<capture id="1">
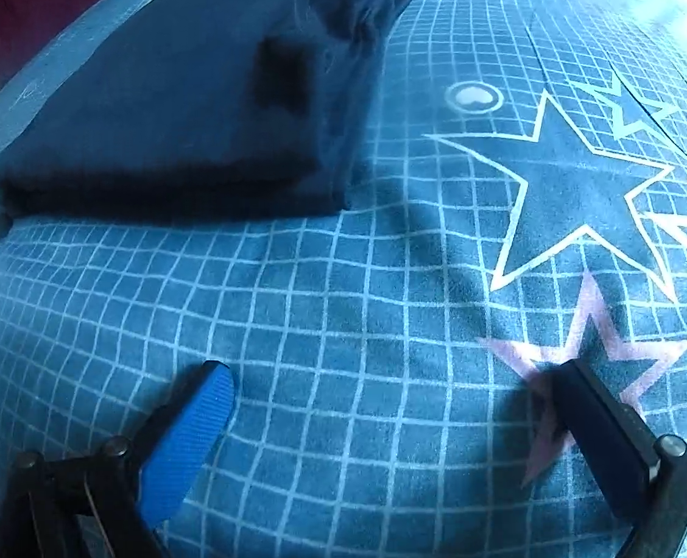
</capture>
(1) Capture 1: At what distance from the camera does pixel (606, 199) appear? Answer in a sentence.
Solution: Pixel (606, 199) has a depth from the camera of 12.5 cm.
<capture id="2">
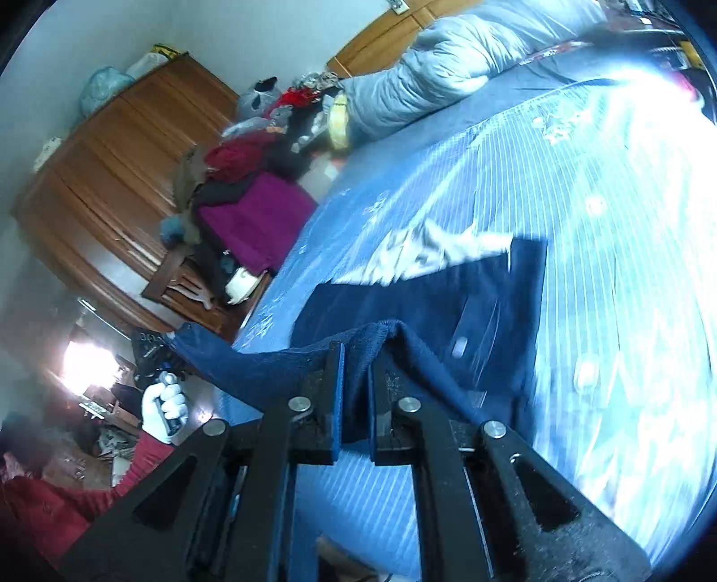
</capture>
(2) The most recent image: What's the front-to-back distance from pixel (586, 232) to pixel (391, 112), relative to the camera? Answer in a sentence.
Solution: Along the optical axis, pixel (391, 112) is offset behind pixel (586, 232) by 78.9 cm.
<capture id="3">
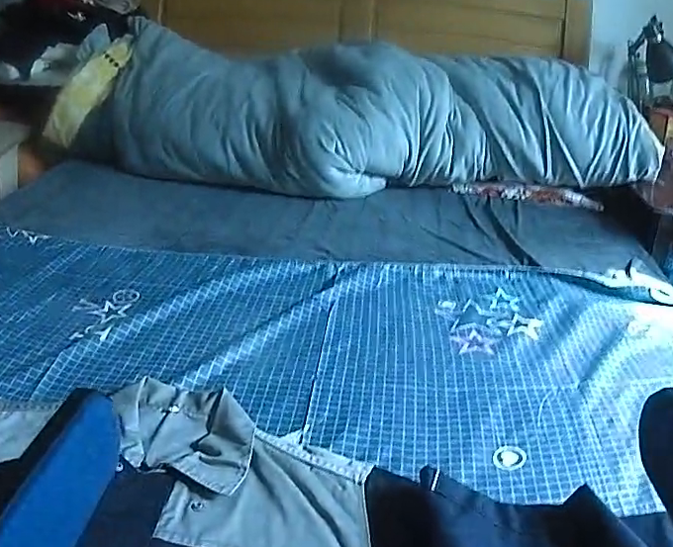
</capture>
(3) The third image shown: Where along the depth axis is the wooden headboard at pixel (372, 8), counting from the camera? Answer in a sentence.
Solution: The camera is separated from the wooden headboard at pixel (372, 8) by 175.4 cm.
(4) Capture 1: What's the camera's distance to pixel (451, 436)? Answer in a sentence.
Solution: The estimated depth of pixel (451, 436) from the camera is 10.3 cm.
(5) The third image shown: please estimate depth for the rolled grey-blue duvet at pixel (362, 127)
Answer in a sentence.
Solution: The rolled grey-blue duvet at pixel (362, 127) lies at roughly 130.9 cm from the camera.
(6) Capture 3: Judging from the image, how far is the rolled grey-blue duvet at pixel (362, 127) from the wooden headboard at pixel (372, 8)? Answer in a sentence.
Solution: Measured in 3D, the distance from the rolled grey-blue duvet at pixel (362, 127) to the wooden headboard at pixel (372, 8) is 66.6 cm.
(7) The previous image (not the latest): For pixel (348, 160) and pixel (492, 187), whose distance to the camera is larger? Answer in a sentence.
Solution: Looking at pixel (348, 160) and pixel (492, 187), the one further back is pixel (348, 160).
